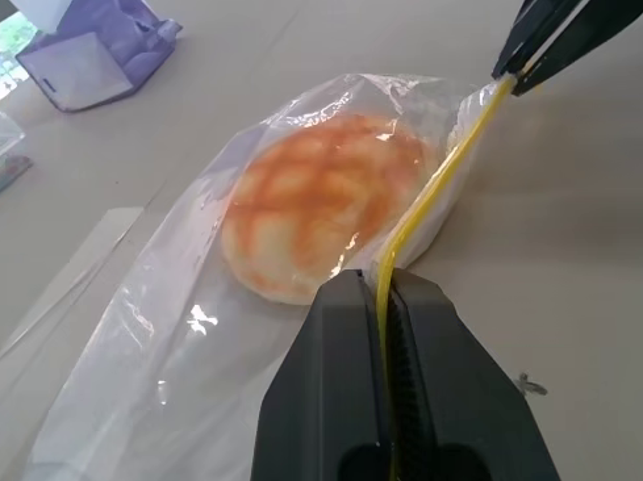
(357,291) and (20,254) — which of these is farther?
(20,254)

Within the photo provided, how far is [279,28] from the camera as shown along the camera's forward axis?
43.8 cm

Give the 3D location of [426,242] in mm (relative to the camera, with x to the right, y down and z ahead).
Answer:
(40, 1, 197)

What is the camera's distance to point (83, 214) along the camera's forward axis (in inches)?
12.76

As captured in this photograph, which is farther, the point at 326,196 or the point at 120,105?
the point at 120,105

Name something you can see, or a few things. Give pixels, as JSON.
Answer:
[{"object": "yellow seal strip", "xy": [439, 183]}]

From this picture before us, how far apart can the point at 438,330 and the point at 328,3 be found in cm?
42.3

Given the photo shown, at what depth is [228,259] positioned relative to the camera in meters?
0.203

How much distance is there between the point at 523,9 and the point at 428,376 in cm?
17.3

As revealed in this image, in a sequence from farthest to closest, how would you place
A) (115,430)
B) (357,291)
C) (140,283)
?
1. (140,283)
2. (115,430)
3. (357,291)

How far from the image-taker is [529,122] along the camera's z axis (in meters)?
0.223

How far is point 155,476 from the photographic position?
163mm

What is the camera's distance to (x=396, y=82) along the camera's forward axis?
249 mm

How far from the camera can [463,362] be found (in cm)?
6.7

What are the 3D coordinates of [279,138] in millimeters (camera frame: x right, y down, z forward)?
(-19, -45, 234)

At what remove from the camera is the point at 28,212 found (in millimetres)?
362

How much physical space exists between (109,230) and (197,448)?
169 millimetres

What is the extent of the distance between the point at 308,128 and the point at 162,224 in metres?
0.105
